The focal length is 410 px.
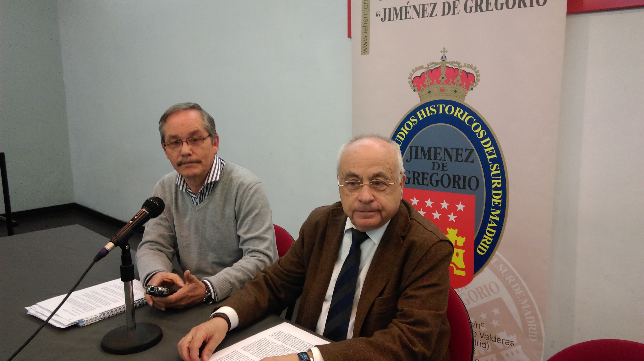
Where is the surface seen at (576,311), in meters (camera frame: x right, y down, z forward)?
(1.25, 0.65, 2.00)

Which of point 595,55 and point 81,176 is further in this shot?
point 81,176

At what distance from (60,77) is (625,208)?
6693 mm

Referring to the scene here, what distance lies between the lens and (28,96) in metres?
5.56

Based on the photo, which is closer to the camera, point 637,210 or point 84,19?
point 637,210

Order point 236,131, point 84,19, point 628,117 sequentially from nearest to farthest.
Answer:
point 628,117
point 236,131
point 84,19

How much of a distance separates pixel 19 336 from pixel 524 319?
203 centimetres

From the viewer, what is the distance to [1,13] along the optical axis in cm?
523

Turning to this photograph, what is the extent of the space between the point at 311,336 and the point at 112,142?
482 cm

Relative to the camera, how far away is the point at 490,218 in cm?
204

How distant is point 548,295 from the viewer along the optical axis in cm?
203

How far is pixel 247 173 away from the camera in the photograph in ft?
6.34

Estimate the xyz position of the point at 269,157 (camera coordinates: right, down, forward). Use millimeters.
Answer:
(-424, -188, 3301)

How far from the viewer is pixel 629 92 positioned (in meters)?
1.79

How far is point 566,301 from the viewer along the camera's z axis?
203cm

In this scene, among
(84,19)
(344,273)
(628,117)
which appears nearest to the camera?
(344,273)

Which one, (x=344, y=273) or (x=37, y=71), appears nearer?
(x=344, y=273)

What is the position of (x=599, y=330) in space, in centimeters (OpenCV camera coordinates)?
(133, 72, 196)

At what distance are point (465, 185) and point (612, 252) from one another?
714mm

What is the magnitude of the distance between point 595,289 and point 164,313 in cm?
193

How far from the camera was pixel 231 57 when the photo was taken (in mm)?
3434

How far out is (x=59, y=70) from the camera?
5824 millimetres

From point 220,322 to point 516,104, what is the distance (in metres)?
1.58
